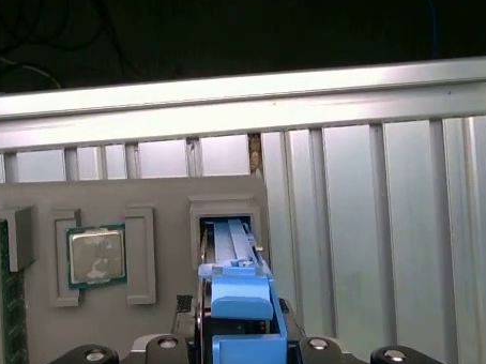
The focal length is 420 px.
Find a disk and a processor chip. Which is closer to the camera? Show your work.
Disk: at (242, 317), depth ≈ 12.1 cm
Processor chip: at (95, 257), depth ≈ 25.5 cm
Comparison: 12.1 < 25.5
Answer: disk
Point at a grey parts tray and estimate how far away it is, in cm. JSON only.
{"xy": [158, 193], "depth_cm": 26.8}
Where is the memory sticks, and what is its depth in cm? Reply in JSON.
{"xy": [9, 306], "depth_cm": 24.9}
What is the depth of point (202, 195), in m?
0.27
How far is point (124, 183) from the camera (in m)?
0.27
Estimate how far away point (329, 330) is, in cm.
27.7
